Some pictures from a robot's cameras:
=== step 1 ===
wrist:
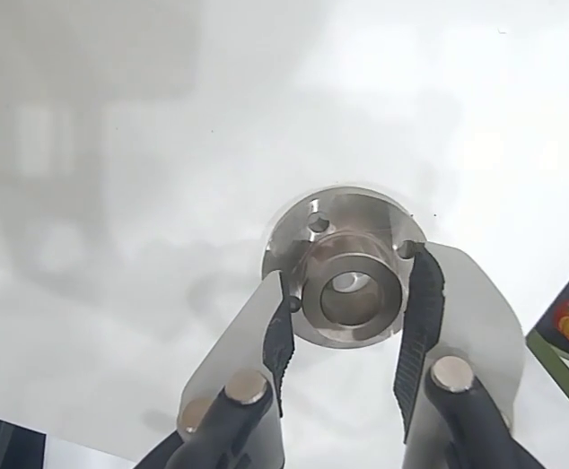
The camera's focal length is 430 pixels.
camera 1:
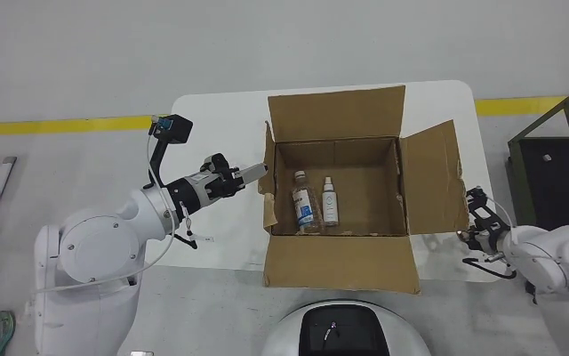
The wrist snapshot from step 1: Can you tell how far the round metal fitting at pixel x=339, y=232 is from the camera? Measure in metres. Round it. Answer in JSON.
{"estimate_m": 0.12}
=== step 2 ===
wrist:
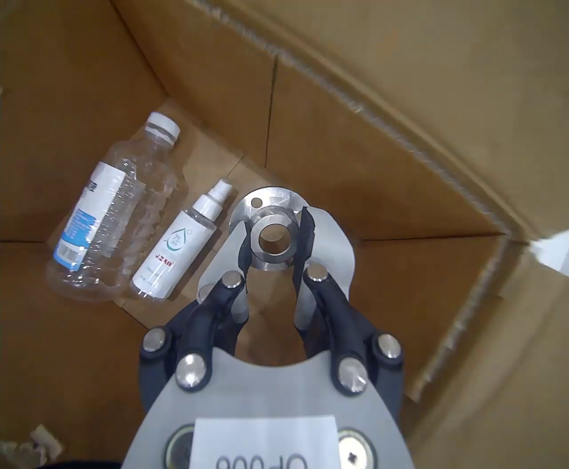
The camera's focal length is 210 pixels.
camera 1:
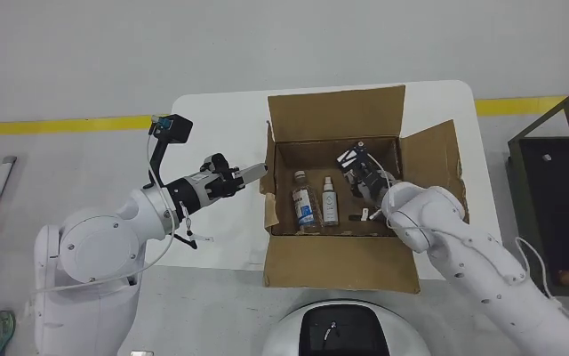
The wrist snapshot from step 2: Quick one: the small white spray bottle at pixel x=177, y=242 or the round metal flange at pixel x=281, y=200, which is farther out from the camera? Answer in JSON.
{"estimate": "small white spray bottle"}
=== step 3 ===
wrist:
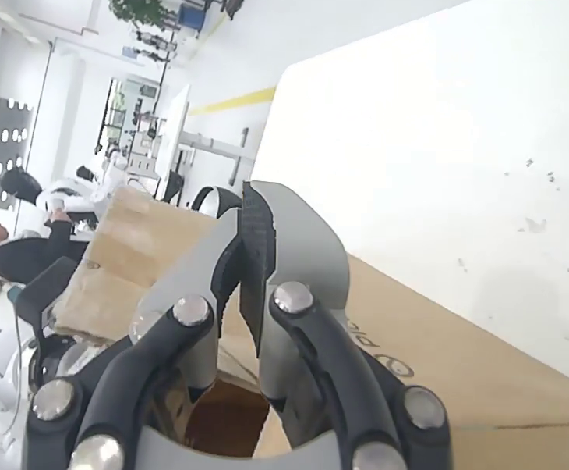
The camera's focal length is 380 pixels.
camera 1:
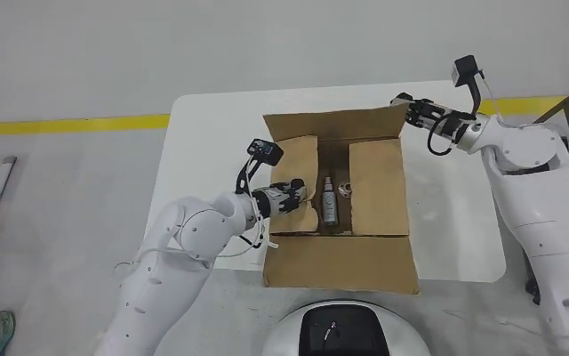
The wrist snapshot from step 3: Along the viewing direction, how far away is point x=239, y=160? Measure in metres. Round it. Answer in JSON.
{"estimate_m": 2.87}
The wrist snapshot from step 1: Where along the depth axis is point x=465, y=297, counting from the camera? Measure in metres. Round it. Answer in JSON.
{"estimate_m": 0.09}
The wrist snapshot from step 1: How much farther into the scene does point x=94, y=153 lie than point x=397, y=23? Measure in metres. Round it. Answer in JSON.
{"estimate_m": 0.02}
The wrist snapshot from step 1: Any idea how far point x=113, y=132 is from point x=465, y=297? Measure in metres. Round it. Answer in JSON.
{"estimate_m": 0.11}
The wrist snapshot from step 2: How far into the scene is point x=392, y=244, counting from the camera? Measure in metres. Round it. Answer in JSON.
{"estimate_m": 0.17}
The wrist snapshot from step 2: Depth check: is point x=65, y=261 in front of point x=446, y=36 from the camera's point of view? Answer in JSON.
{"estimate": false}
